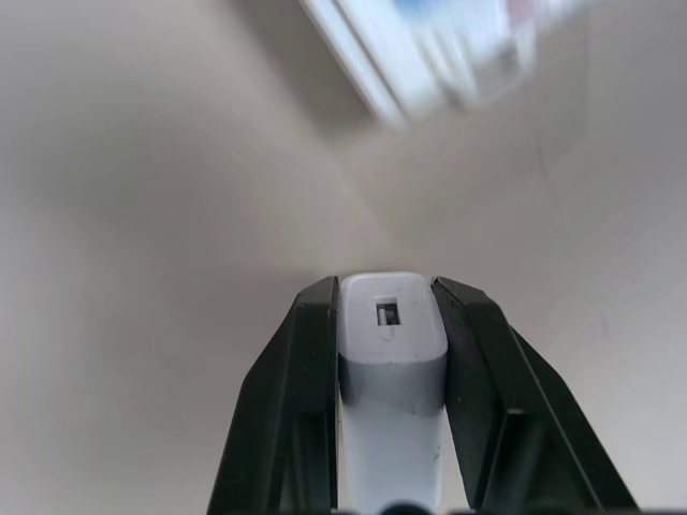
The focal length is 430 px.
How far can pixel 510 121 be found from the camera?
0.102 m

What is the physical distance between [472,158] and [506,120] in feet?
0.038

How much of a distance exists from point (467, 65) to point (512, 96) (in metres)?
0.017

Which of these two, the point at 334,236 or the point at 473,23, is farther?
the point at 334,236

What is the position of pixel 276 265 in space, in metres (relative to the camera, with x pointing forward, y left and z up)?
(0.116, 0.018, -0.002)

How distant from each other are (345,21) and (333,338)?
5.9 cm

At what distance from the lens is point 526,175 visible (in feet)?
0.353

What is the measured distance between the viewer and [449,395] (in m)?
0.081

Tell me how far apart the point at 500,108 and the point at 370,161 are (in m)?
0.033

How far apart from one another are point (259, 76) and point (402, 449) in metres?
0.089

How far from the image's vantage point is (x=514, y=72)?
9.5cm

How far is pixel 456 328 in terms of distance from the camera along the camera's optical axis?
7.9cm

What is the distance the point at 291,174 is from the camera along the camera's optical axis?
0.108m

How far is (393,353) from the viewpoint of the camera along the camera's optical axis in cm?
7.8

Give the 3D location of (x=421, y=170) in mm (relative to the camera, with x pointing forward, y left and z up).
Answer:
(107, -20, 23)

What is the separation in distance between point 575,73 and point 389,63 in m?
0.047

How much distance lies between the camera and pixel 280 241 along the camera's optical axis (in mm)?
114

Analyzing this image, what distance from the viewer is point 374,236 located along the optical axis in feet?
0.373

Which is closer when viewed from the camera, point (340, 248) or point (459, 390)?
point (459, 390)

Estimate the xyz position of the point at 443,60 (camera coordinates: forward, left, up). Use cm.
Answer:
(8.6, -2.1, 4.1)

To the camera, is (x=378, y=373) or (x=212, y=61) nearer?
(x=378, y=373)
